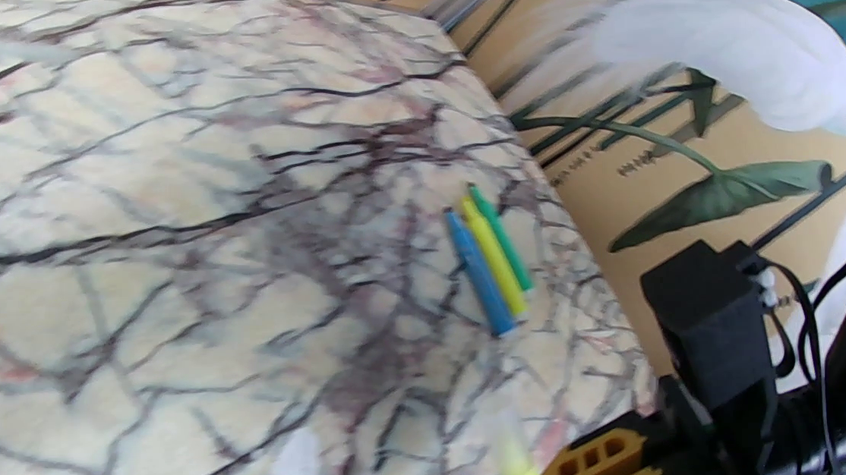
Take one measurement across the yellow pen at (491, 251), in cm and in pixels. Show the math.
Actual size ≈ 11.9 cm
Opposite edges: (464, 198), (524, 315)
Size in the image = √((524 − 464)² + (315 − 198)²) = 131 px
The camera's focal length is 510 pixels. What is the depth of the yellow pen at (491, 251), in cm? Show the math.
Depth = focal length × actual size / size in the image = 510 × 11.9 / 131 = 46.3 cm
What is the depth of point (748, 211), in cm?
56.5
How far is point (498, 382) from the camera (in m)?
0.392
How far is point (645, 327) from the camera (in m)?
0.696
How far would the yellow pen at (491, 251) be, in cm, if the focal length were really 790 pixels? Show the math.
Depth = focal length × actual size / size in the image = 790 × 11.9 / 131 = 71.8 cm
